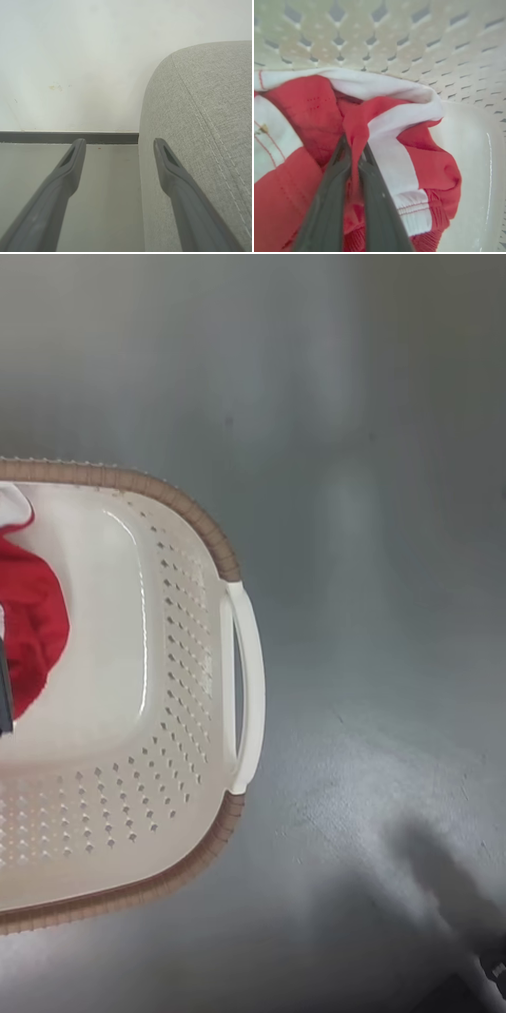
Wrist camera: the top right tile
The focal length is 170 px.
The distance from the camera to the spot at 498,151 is 17.5 centimeters.
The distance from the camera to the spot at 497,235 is 16.9 centimeters.
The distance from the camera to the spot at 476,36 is 9.9 centimeters.
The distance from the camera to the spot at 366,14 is 8.0 centimeters.
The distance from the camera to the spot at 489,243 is 17.2 centimeters.
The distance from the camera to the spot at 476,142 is 18.3 centimeters.
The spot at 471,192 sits 18.4 centimeters from the camera.
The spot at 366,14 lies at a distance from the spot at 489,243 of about 22.2 centimeters.
